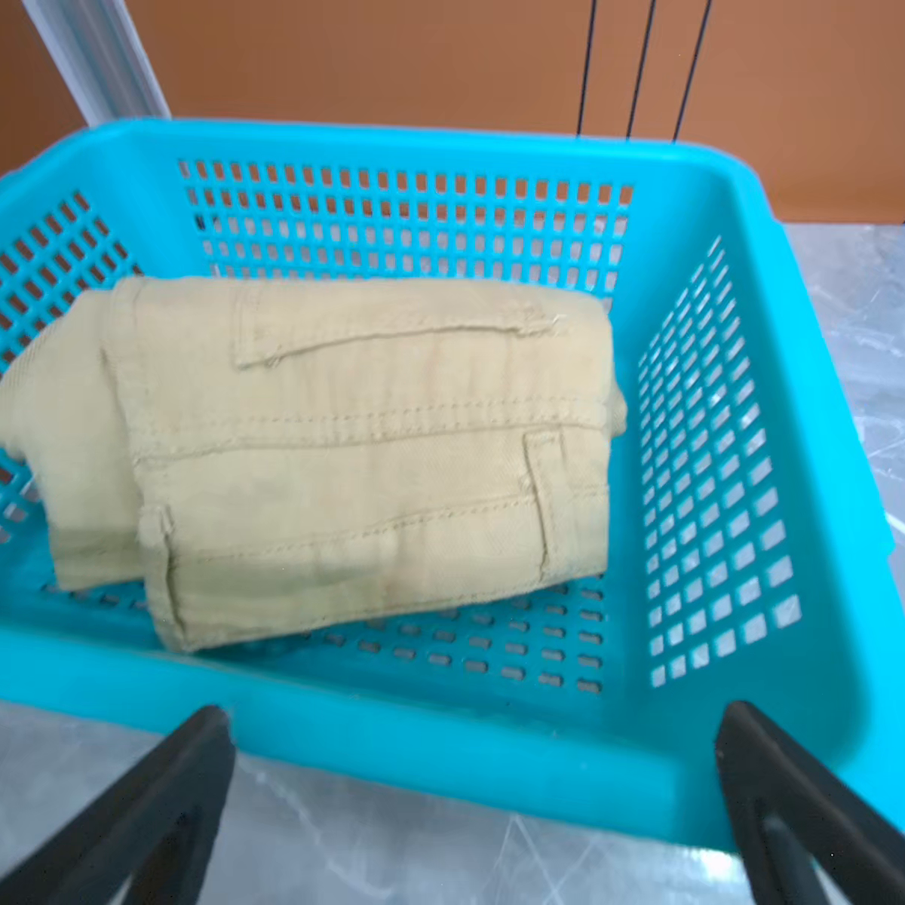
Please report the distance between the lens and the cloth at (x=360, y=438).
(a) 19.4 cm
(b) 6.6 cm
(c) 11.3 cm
a
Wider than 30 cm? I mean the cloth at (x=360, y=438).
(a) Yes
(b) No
b
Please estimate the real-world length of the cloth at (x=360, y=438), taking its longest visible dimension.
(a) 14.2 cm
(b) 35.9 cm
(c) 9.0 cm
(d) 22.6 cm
d
